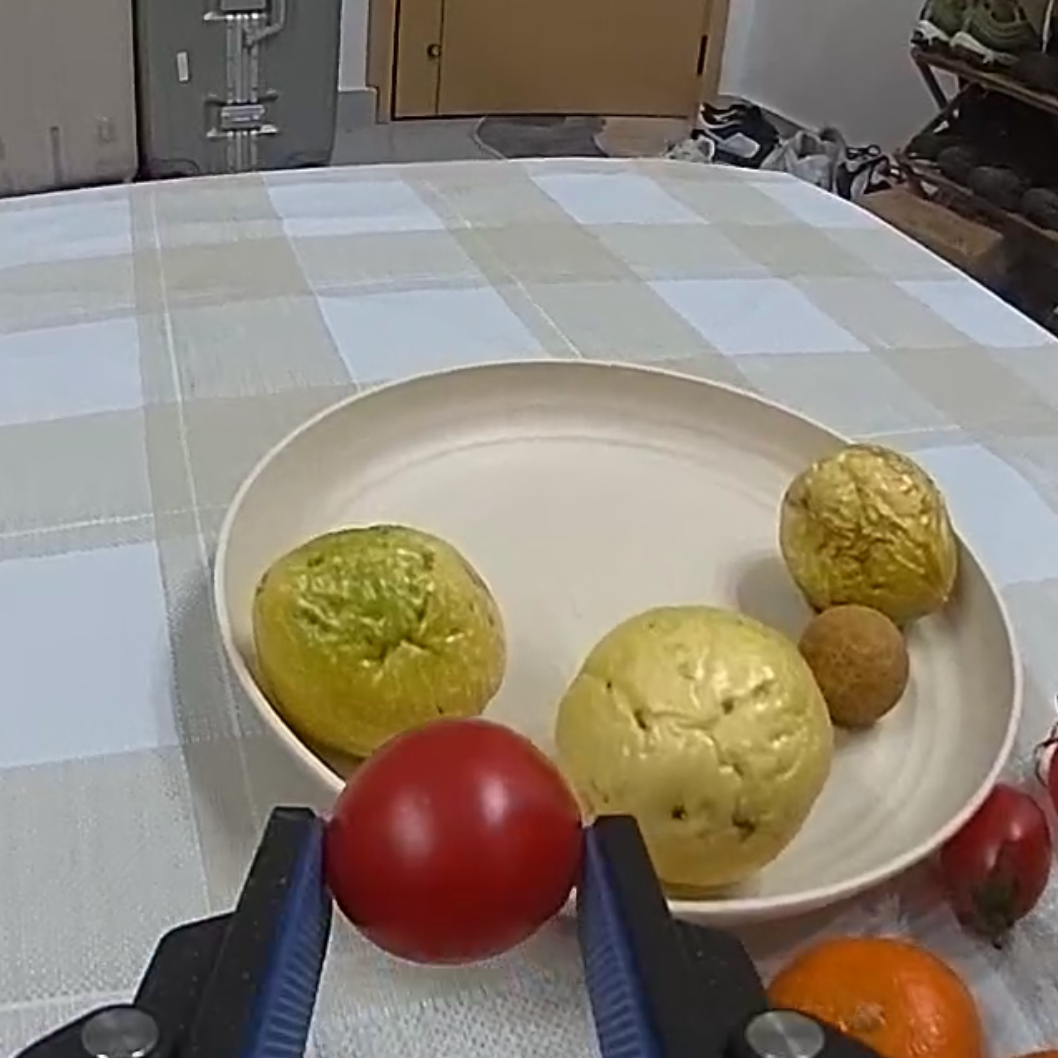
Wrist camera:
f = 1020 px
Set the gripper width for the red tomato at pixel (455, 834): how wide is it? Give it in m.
0.031

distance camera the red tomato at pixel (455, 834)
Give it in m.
0.116

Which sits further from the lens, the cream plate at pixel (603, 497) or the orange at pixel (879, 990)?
cream plate

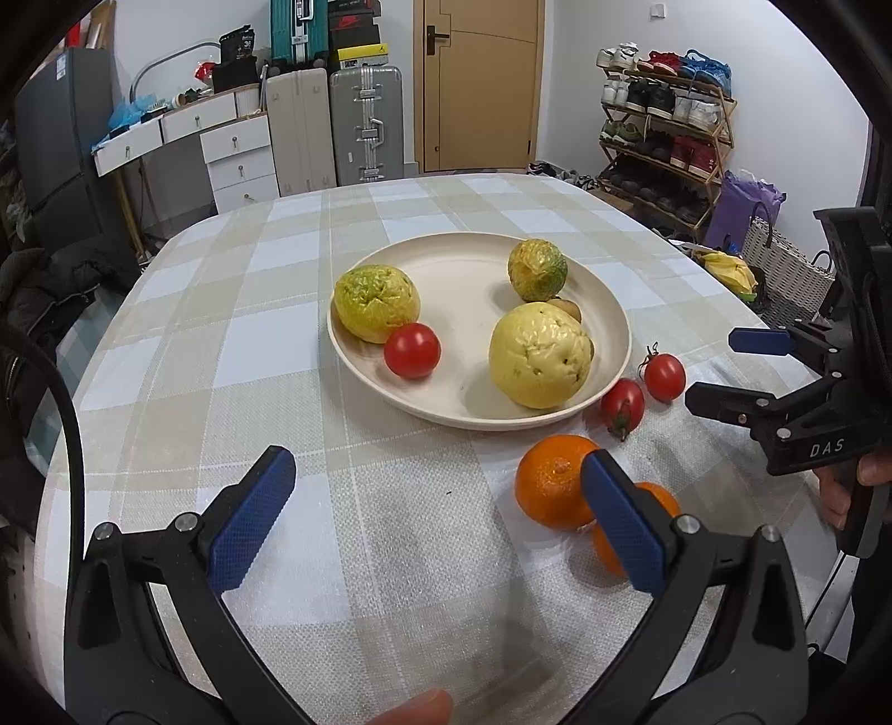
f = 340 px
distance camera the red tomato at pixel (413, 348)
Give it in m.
0.209

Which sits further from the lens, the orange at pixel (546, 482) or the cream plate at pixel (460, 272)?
cream plate

